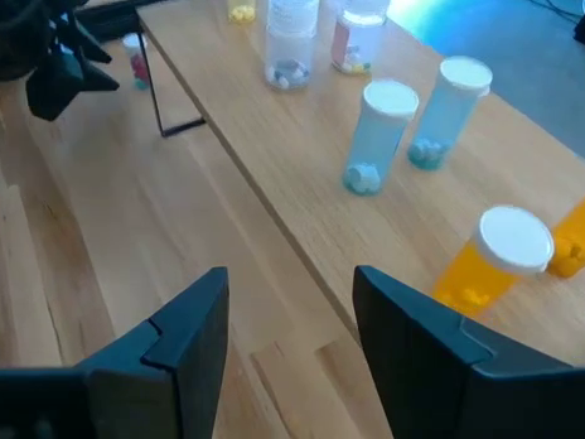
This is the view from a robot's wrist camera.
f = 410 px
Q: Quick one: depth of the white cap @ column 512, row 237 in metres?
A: 0.147
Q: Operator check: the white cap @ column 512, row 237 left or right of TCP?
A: right
